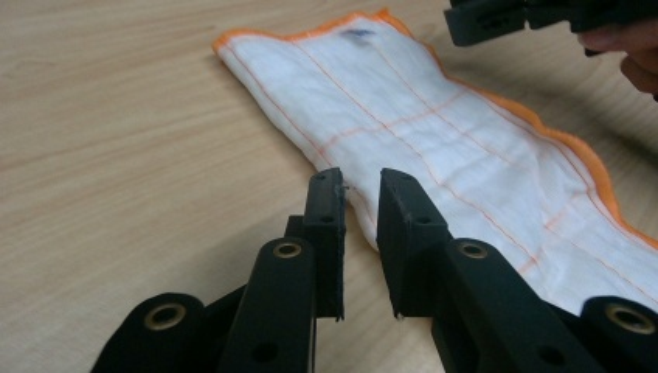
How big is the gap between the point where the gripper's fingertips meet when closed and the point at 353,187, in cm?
3.2

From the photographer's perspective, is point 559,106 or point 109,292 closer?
point 109,292

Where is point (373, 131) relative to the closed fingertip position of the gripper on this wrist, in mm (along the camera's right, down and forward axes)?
(12, -35, 52)

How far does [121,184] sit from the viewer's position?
0.143 m

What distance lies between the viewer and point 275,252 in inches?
2.79

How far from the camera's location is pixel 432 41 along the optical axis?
10.43 inches

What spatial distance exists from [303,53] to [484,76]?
13.8 centimetres

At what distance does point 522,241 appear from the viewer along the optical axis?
145mm

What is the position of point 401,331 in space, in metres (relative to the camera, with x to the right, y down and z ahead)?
(0.028, 0.056, 0.129)

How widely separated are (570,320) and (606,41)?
0.165m

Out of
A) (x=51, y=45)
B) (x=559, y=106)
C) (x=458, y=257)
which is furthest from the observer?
(x=559, y=106)

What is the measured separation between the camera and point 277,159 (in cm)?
16.6

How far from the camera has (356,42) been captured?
0.731ft

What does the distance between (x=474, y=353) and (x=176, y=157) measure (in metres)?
0.143

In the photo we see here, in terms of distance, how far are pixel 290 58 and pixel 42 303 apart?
0.158m

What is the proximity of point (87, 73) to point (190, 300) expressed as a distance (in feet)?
0.569

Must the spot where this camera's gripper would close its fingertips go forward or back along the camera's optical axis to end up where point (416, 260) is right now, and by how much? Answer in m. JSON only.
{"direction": "back", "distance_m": 0.038}

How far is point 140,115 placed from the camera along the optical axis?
16.7 cm

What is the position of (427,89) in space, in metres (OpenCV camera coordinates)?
(0.063, -0.063, 0.217)

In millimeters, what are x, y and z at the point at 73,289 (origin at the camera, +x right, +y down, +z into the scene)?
(-89, 36, 116)

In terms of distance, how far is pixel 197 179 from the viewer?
5.96 inches

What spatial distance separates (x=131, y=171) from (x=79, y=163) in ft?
0.070

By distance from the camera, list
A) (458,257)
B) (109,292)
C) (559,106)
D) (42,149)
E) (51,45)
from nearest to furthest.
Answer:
1. (458,257)
2. (109,292)
3. (42,149)
4. (51,45)
5. (559,106)

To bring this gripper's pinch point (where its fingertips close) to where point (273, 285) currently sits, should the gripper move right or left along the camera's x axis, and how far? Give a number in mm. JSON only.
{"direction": "left", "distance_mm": 20}

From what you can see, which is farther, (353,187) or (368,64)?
(368,64)

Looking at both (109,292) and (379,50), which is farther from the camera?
(379,50)

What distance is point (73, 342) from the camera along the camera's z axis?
0.353ft
